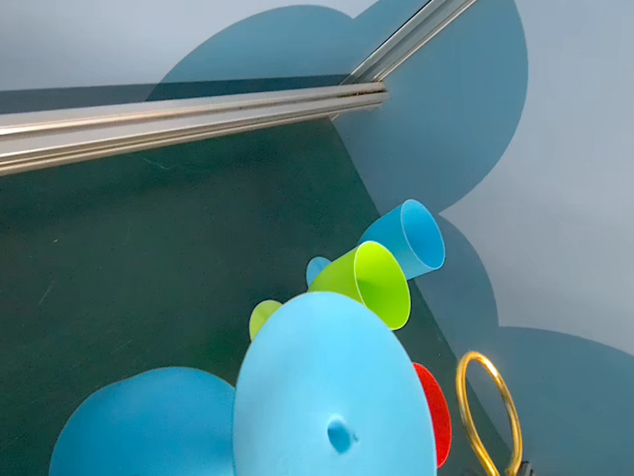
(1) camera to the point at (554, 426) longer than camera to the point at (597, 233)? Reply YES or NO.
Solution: YES
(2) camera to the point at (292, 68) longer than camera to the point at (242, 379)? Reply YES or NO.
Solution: YES
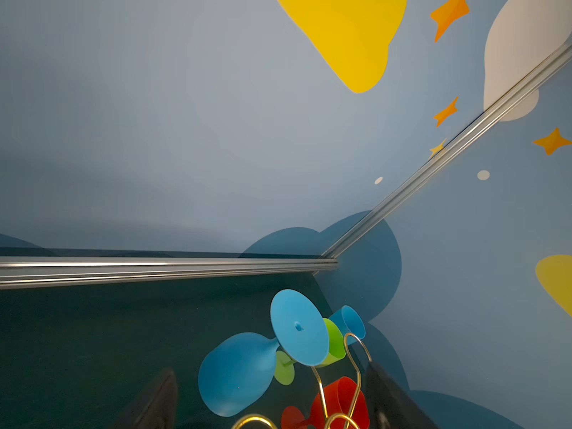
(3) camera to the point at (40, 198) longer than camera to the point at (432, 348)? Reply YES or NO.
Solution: NO
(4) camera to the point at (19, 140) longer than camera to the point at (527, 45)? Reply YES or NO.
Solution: NO
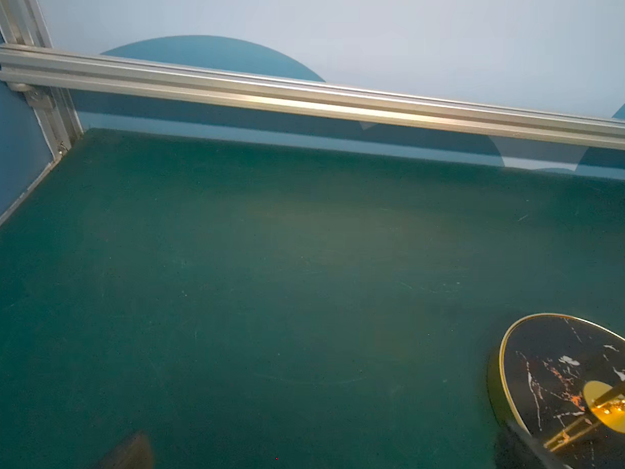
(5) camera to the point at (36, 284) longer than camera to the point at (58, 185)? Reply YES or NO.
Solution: NO
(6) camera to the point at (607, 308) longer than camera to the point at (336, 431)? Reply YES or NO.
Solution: YES
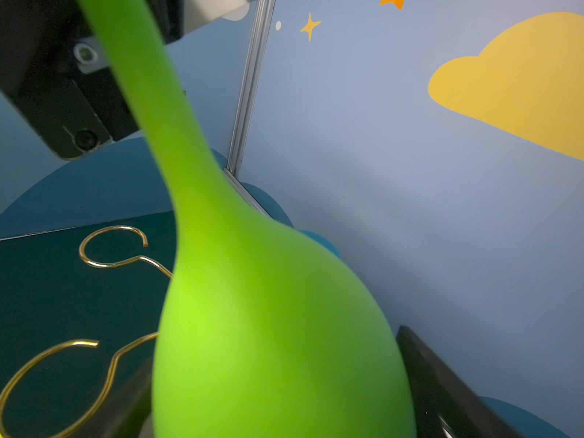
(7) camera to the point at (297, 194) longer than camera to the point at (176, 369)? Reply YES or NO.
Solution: YES
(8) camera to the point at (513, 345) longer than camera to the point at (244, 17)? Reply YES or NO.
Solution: NO
